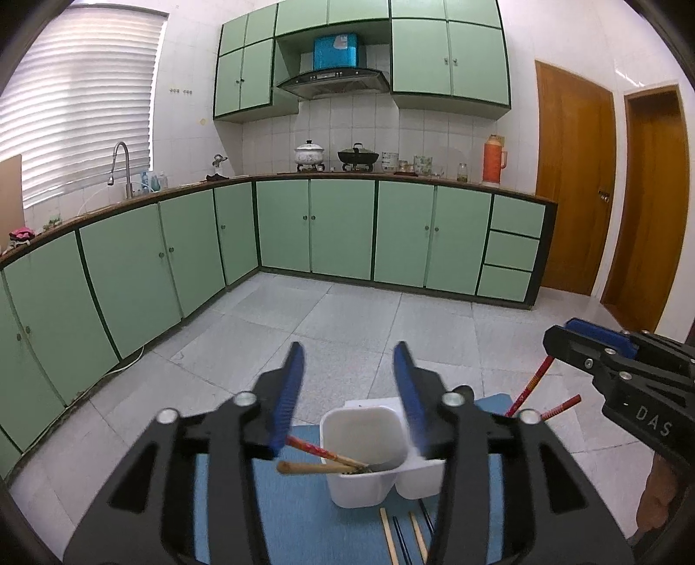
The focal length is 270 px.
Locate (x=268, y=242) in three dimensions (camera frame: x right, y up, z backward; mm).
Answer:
(-635, 337, -2034)

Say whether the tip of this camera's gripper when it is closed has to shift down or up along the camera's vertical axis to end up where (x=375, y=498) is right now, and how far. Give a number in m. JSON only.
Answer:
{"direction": "down", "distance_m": 0.188}

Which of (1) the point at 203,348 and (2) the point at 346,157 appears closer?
(1) the point at 203,348

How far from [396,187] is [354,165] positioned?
1.571 ft

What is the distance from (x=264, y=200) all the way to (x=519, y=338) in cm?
199.0

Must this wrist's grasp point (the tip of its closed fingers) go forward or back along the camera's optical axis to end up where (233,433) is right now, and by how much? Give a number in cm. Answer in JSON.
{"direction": "back", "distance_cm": 6.4}

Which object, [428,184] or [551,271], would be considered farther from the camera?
[551,271]

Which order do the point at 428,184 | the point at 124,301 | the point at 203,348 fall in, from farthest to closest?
the point at 428,184, the point at 203,348, the point at 124,301

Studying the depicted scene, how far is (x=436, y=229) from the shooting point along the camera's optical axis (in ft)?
5.254

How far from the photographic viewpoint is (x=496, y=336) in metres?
1.361

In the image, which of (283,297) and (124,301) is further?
(283,297)

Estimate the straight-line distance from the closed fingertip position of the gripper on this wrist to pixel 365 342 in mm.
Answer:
1240

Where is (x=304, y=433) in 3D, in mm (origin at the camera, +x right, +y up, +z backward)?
(-61, -205, -326)

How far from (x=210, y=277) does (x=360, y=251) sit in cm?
102.8

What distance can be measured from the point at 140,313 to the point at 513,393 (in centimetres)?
184.3

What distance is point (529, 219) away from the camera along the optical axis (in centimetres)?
136.5

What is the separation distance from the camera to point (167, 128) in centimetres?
140.2

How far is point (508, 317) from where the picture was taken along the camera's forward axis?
153.5 centimetres

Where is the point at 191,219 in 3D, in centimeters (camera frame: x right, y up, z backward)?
(-91.7, 38.2, -133.3)

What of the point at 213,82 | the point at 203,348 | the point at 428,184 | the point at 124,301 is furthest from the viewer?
the point at 213,82

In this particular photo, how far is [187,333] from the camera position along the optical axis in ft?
4.336

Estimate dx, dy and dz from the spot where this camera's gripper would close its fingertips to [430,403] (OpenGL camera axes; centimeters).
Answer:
(2.9, -0.7, 4.7)

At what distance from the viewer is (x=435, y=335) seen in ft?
4.541

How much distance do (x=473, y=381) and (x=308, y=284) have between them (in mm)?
1320

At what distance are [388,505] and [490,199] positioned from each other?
5.365 feet

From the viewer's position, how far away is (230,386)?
100.8cm

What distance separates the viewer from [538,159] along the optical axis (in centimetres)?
158.7
